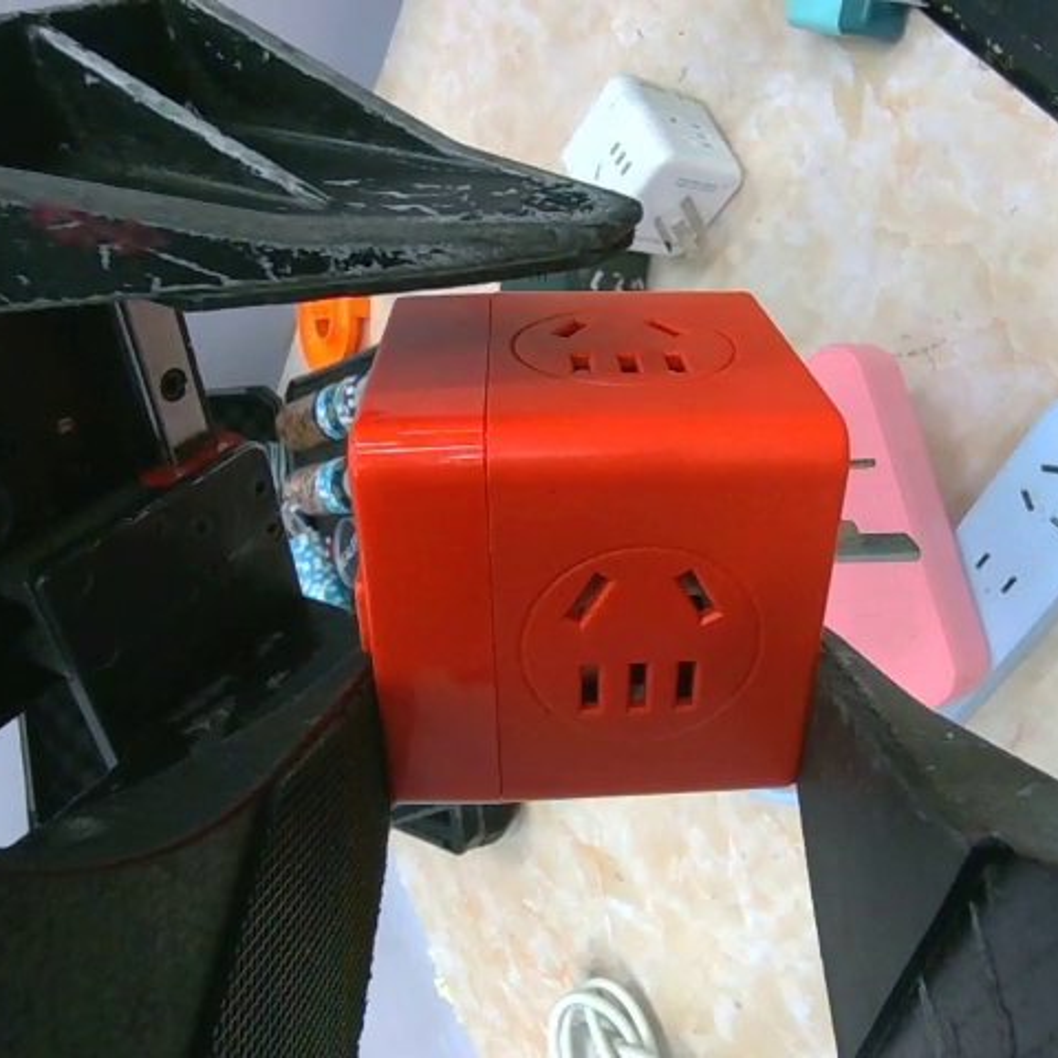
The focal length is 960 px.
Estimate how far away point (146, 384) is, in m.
0.164
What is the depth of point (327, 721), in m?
0.104
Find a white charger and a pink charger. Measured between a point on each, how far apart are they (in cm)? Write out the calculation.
White charger: pixel (646, 148), depth ~ 41.8 cm
Pink charger: pixel (898, 611), depth ~ 33.7 cm
Offset in the image plane ~ 21.4 cm
Depth offset = 41.8 - 33.7 = 8.1 cm
Straight-line distance = sqrt(offset in the image plane**2 + depth offset**2) = sqrt(21.4**2 + 8.1**2) = 22.9 cm
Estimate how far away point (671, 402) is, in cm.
11.5
